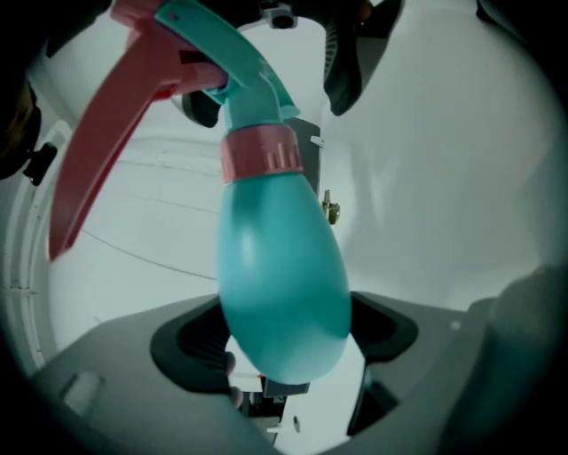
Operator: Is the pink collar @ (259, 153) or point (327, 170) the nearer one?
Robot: pink collar @ (259, 153)
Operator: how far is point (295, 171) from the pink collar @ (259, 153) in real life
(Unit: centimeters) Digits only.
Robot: 2.2
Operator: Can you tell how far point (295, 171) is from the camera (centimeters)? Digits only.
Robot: 7.2
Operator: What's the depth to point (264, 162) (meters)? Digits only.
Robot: 0.063
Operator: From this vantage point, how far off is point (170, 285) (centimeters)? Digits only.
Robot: 45.3
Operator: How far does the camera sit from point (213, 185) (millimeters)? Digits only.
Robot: 621
